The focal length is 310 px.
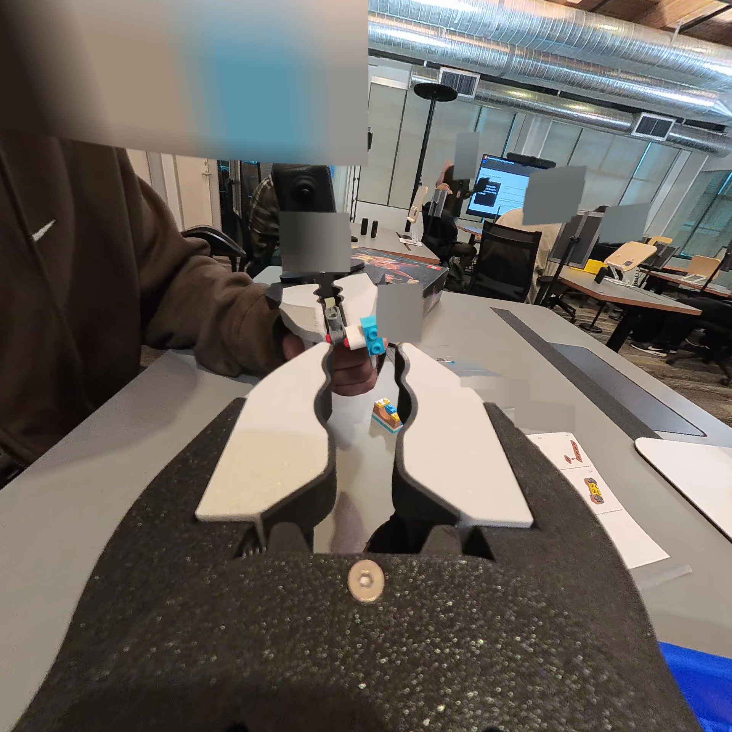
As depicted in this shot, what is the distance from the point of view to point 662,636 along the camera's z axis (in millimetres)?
188

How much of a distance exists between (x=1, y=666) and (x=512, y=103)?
694.0 cm

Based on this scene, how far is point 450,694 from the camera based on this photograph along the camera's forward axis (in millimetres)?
40

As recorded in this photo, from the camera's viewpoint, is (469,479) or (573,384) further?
(573,384)

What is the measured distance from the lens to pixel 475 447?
80 mm

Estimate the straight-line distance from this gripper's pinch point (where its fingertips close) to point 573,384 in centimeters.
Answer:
45.5

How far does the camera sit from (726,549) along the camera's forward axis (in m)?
0.250

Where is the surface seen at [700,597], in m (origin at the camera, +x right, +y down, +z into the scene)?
(0.232, 0.160, 0.213)

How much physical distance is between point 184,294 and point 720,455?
2.148 ft

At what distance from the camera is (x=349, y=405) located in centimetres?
34.0

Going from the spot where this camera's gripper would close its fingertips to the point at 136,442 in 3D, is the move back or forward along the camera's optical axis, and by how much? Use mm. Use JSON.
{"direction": "forward", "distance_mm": 107}

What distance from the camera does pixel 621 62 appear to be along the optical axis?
142.80 inches

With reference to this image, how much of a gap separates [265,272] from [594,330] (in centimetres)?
414.1

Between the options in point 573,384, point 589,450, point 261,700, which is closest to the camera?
point 261,700

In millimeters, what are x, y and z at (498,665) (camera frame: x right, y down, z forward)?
(18, 41, 42)

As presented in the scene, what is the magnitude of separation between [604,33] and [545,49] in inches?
22.73

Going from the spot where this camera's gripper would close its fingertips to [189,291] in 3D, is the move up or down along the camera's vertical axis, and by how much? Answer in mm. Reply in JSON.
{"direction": "up", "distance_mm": 80}

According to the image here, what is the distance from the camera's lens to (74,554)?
177mm

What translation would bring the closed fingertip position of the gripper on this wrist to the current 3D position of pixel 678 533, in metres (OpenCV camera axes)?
(0.262, 0.148, 0.113)

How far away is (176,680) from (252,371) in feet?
1.135

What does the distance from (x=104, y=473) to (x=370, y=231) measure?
2426 mm

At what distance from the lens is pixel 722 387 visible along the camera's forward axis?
8.928 feet

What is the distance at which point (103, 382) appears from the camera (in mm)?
305

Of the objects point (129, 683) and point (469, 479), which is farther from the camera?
point (469, 479)

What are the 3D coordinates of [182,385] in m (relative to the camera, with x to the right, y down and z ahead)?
(-0.193, 0.021, 0.323)

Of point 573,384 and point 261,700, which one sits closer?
point 261,700

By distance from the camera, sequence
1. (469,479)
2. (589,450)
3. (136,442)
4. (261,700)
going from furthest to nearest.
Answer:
1. (589,450)
2. (136,442)
3. (469,479)
4. (261,700)
